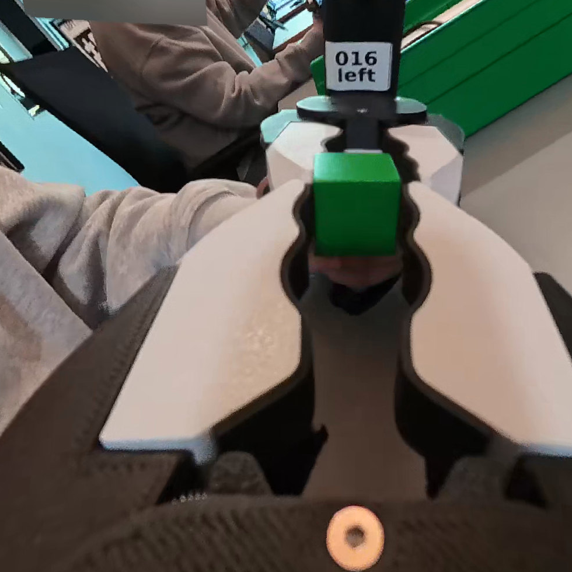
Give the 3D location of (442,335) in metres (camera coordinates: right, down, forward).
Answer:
(0.027, 0.008, 0.079)

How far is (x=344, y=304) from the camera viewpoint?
0.30m

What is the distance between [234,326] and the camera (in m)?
0.09

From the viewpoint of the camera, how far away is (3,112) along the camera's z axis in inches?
161.35

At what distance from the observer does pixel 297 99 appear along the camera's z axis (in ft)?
2.98

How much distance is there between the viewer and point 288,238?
4.09 inches

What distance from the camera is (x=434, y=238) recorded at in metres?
0.10

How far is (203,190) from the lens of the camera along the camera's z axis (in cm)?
38.8

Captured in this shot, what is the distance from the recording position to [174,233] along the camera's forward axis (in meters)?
0.39

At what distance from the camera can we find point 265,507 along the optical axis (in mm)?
58

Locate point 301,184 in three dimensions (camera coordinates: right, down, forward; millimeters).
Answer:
(5, -28, 121)

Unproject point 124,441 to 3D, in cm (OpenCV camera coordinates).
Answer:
(-2.1, 2.0, 7.2)
